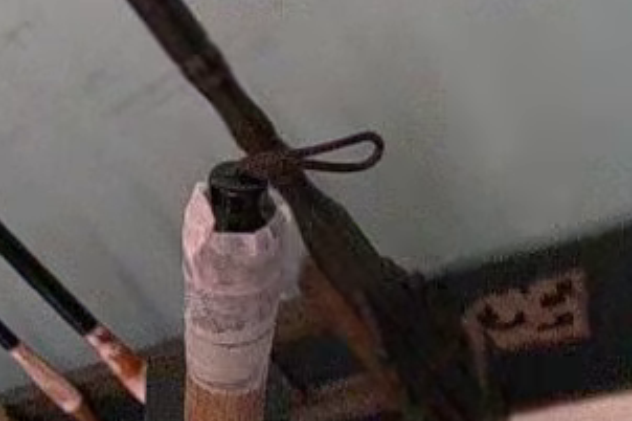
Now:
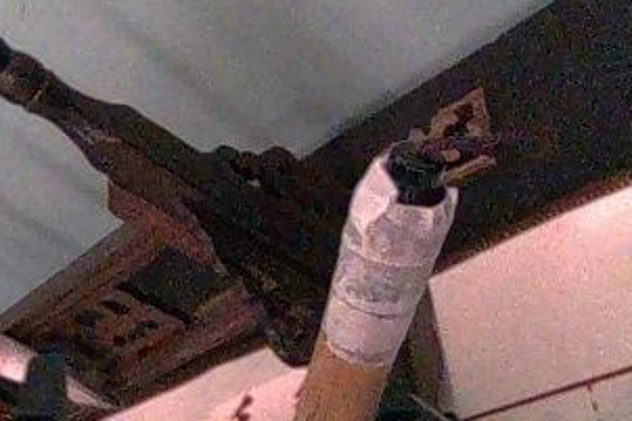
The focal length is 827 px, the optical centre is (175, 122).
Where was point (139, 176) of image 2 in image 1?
[337, 262]
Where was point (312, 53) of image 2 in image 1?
[437, 202]
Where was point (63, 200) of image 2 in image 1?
[166, 267]
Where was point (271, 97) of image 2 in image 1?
[386, 229]
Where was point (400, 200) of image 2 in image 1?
moved
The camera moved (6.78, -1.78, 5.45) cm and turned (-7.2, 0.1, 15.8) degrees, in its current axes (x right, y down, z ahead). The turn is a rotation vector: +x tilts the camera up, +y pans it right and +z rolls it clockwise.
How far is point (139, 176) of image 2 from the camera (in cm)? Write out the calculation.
Match in image 1: (337, 262)
Lens distortion: small
Without the rotation = (337, 262) rotated by (7.2, -0.1, -15.8) degrees = (351, 110)
Disparity in x = 351 − 139 = 212 px
Pixels from centre = 351 − 175 = 176 px
Depth = (focal length × move right − pixels from centre × move ahead) / disparity = (827 × 6.78 − 176 × 5.45) / 212 = (5607.06 − 959.2) / 212 = 4647.86 / 212 = 21.9 cm
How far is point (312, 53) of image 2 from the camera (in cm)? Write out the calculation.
Match in image 1: (437, 202)
Lens distortion: small
Without the rotation = (437, 202) rotated by (7.2, -0.1, -15.8) degrees = (433, 25)
Disparity in x = 433 − 312 = 121 px
Pixels from centre = 433 − 175 = 258 px
Depth = (focal length × move right − pixels from centre × move ahead) / disparity = (827 × 6.78 − 258 × 5.45) / 121 = (5607.06 − 1406.1) / 121 = 4200.96 / 121 = 34.7 cm
